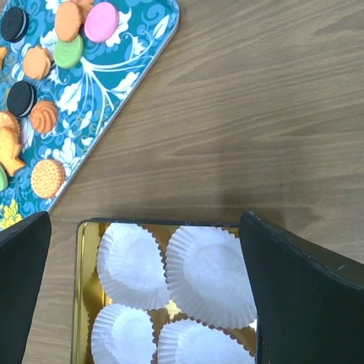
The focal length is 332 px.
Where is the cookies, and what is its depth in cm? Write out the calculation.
Location: (31, 99)
Endpoints: (12, 113), (30, 84)
Apparent span = √((30 − 12)² + (113 − 84)²) = 34 px
Physical span ≈ 4.5 cm
Distance from the camera = focal length × physical span / apparent span = 332 × 4.5 / 34 = 43.9 cm
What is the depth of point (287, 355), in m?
0.105
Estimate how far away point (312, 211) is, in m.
0.257
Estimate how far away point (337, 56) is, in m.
0.254
